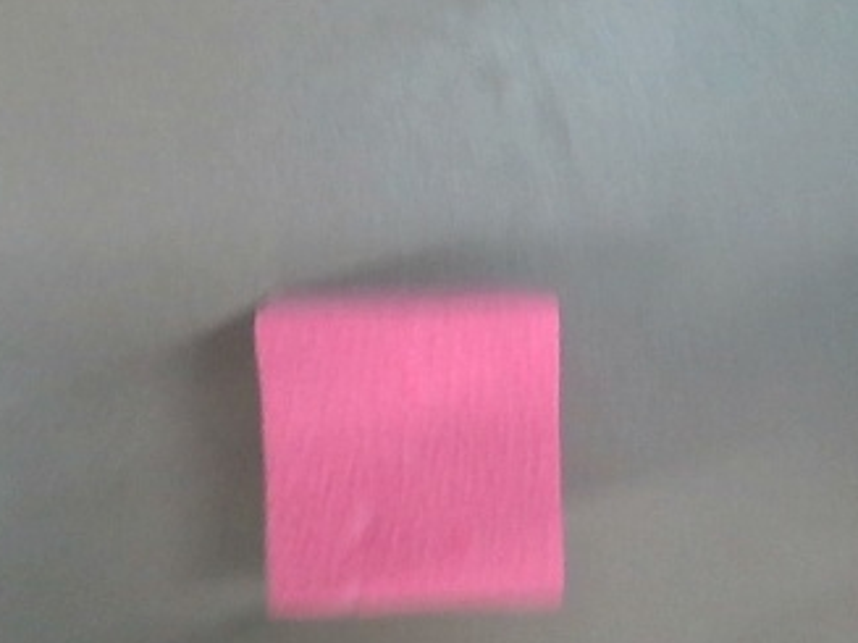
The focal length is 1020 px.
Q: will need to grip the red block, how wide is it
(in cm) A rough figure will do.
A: about 6 cm
